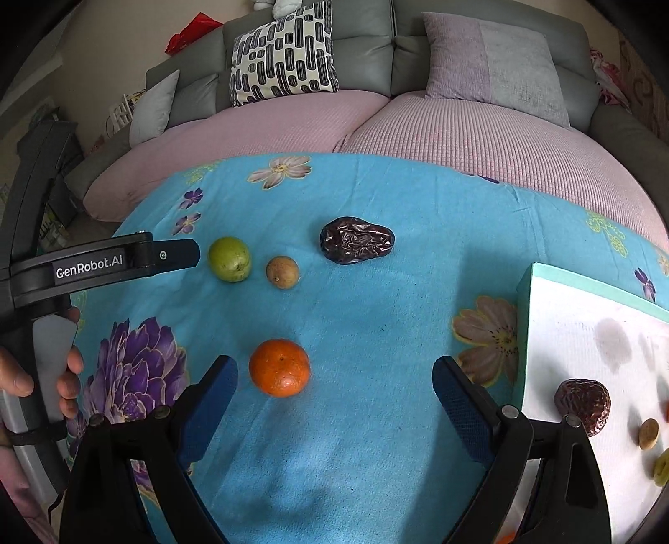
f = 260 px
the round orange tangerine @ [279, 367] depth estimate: 13.5cm
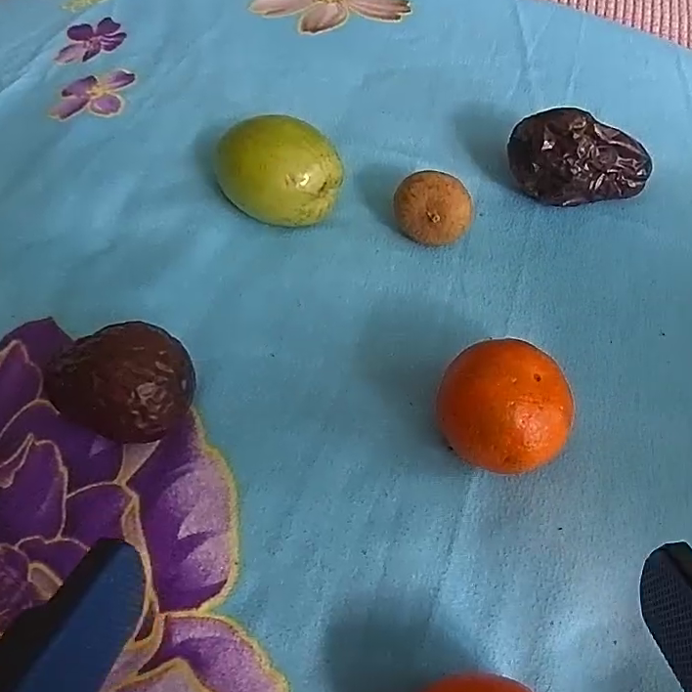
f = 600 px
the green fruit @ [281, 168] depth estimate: 18.6cm
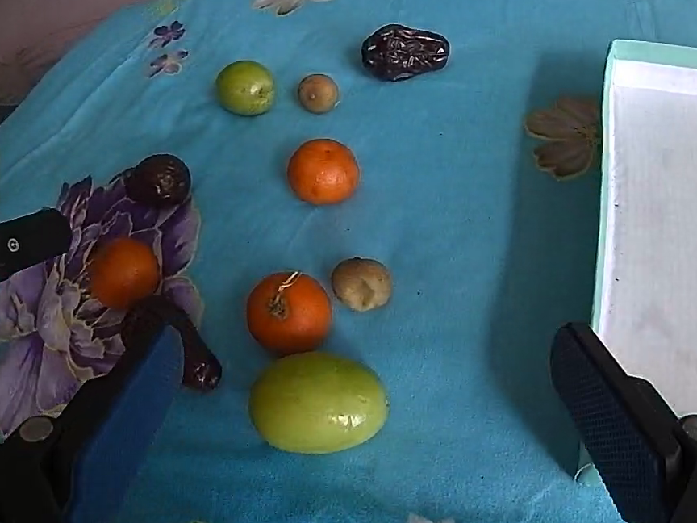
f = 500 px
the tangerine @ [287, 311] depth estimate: 19.0cm
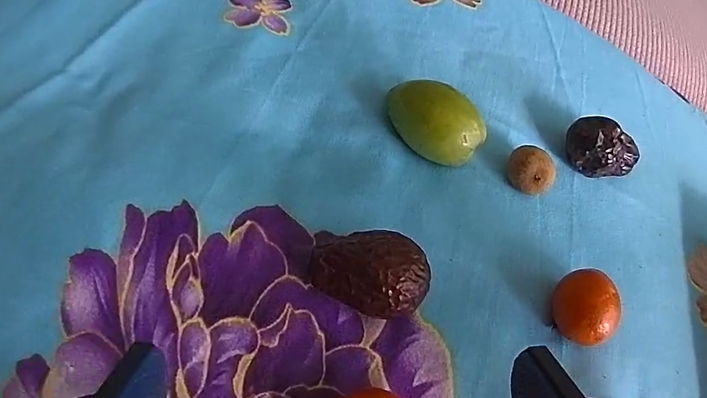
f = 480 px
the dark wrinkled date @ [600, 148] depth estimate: 23.7cm
